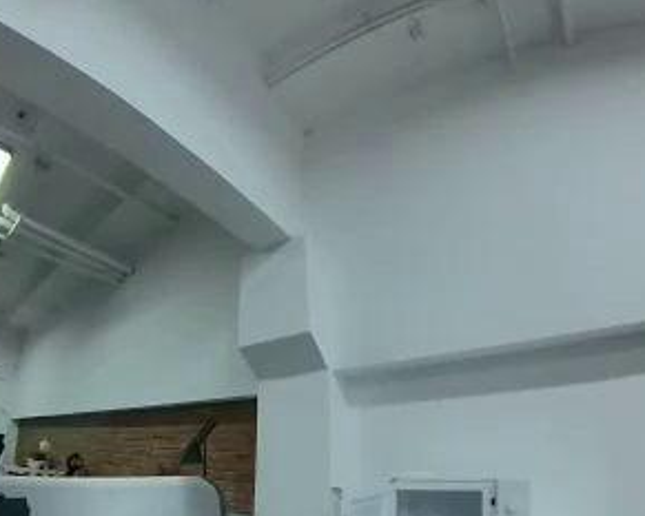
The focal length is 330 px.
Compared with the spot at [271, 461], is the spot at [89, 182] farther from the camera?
Yes
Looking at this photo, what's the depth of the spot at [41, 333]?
4.07 metres
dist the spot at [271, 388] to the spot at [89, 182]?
2.44 metres
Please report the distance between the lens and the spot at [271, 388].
1.53 metres
